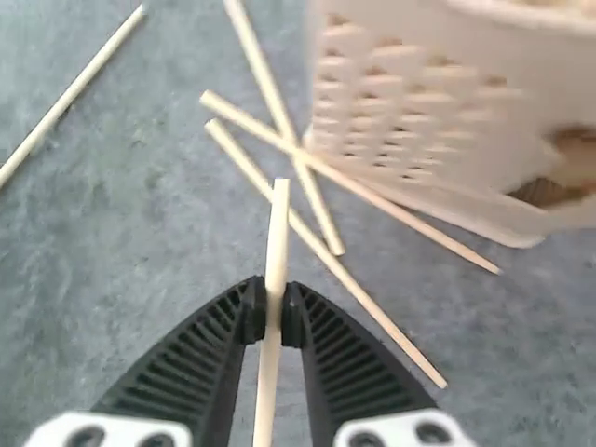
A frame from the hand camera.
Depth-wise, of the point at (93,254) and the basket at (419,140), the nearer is the basket at (419,140).
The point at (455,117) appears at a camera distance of 0.135 metres.
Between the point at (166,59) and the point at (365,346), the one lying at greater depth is the point at (166,59).
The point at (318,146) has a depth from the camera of 0.217 metres.
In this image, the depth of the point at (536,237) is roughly 0.221 metres.
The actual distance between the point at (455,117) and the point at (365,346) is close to 0.080 metres.
